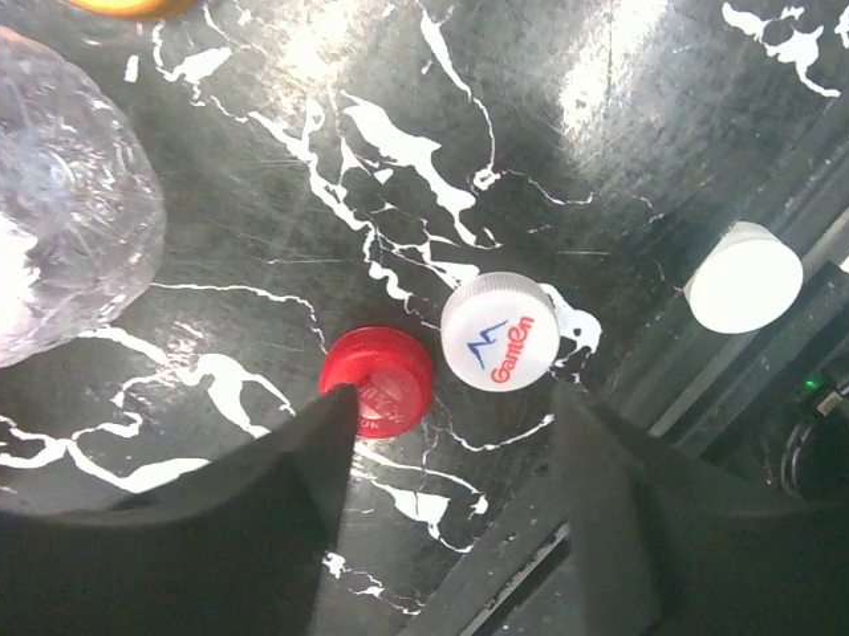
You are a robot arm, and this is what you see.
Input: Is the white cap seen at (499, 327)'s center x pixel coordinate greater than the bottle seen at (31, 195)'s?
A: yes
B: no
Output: A
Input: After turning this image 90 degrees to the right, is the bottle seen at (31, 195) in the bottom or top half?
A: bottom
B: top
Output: B
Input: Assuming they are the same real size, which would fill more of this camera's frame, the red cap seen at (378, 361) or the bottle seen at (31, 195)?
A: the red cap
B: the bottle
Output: B
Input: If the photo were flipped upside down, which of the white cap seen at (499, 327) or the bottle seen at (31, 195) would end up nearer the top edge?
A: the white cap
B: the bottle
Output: A
